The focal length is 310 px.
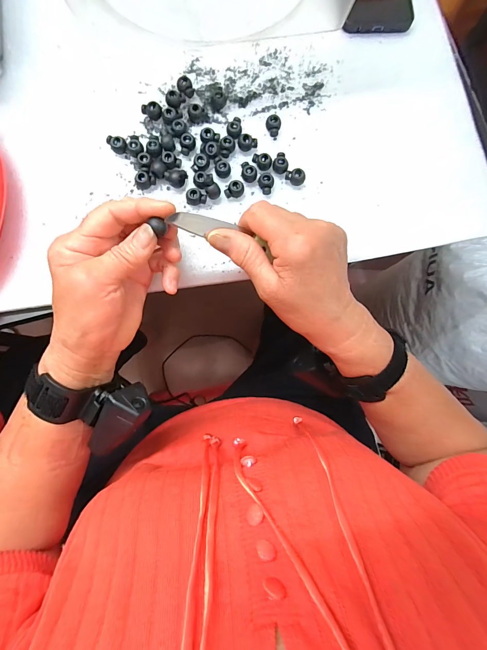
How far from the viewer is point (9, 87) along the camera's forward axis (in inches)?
12.17

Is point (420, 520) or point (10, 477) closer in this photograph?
point (420, 520)

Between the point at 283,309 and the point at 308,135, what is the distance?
20.5 cm

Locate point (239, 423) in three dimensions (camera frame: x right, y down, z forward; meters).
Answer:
(-0.005, 0.108, 0.337)

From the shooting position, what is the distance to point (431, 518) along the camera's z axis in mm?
212

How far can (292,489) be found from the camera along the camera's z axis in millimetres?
229

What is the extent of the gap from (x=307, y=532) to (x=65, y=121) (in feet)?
1.375

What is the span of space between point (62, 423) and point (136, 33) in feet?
1.281

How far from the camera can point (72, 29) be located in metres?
0.313

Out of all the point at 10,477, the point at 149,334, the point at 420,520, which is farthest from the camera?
the point at 149,334

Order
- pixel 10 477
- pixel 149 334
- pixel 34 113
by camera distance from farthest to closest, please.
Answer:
1. pixel 149 334
2. pixel 34 113
3. pixel 10 477

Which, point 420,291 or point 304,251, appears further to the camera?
point 420,291

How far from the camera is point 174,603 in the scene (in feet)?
0.572

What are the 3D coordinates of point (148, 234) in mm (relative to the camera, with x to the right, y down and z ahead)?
(-72, -68, 230)

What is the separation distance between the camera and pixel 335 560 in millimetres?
188

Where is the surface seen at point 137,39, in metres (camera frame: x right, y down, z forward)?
(-0.110, -0.294, 0.317)

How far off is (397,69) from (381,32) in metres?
0.047

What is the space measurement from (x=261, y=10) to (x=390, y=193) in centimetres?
23.8

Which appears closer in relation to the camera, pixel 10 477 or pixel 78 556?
pixel 78 556

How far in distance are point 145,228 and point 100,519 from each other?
21.9 centimetres

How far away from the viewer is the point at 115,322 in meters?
0.238

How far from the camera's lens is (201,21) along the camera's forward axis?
324mm

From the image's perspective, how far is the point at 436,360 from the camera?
1.975 ft
